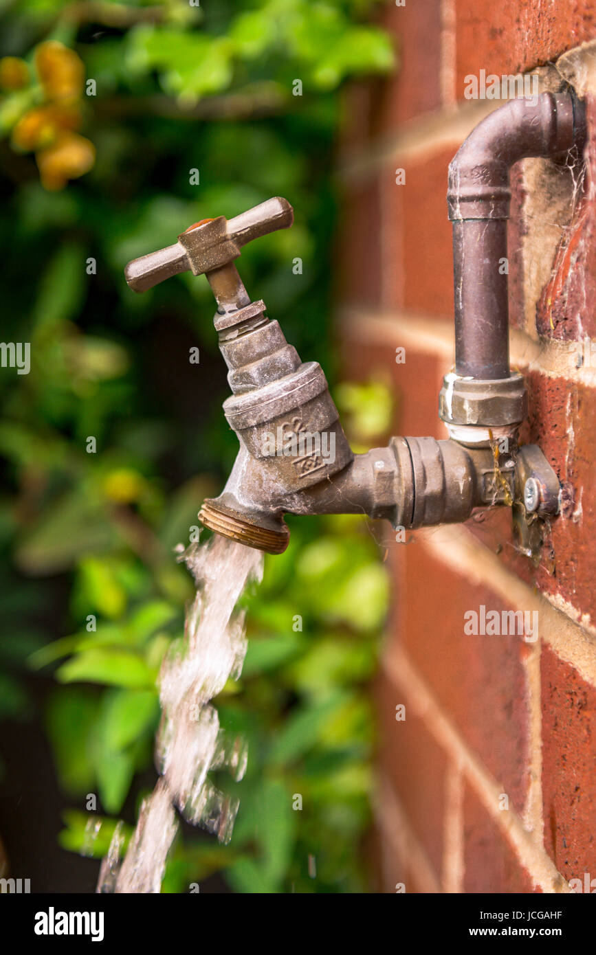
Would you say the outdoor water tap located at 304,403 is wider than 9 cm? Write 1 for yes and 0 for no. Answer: 1
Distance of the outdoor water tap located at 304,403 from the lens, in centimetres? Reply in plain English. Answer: From where the picture was taken, the outdoor water tap located at 304,403 is about 43.6 cm away.
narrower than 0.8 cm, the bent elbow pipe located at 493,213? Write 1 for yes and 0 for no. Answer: 0
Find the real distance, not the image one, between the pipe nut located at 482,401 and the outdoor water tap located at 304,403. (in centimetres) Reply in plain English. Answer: The distance from the pipe nut located at 482,401 to the outdoor water tap located at 304,403 is 6.0 cm.
